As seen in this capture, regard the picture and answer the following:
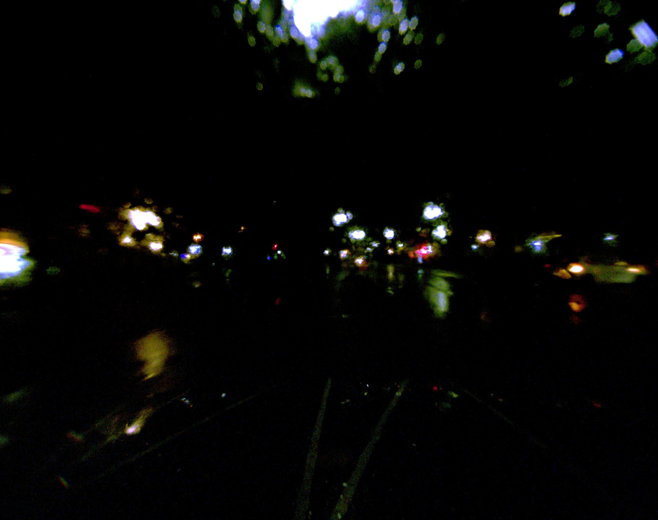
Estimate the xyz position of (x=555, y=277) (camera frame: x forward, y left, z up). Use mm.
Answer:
(10814, -10559, -703)

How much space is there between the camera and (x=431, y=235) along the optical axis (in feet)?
217

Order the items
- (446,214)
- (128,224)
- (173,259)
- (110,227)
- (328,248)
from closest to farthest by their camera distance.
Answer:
(128,224), (110,227), (173,259), (446,214), (328,248)

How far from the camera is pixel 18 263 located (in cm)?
726

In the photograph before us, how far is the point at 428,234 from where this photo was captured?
61879mm

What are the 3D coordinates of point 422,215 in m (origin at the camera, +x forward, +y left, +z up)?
(70.11, -27.92, 14.26)

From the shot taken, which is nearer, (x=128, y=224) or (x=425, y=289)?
(x=425, y=289)

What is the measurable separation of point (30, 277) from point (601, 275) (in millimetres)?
21787

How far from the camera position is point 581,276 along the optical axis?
10407 millimetres

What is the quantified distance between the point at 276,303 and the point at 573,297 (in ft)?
35.5

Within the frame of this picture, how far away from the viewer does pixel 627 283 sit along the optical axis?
10.4 metres

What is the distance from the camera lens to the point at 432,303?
7715 millimetres

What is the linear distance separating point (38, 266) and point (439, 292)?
14558 millimetres

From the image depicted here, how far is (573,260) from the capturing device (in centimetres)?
1039

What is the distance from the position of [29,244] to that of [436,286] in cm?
1571

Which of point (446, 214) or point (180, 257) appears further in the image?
point (446, 214)

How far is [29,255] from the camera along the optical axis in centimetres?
742

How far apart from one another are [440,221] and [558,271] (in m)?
52.2

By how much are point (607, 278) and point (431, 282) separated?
7.16m

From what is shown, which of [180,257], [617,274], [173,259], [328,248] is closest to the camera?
[617,274]

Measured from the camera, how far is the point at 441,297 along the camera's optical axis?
8.80 metres

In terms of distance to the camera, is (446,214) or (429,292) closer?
(429,292)

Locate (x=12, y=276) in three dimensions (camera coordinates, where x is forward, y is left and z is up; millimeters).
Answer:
(7408, 10187, -449)
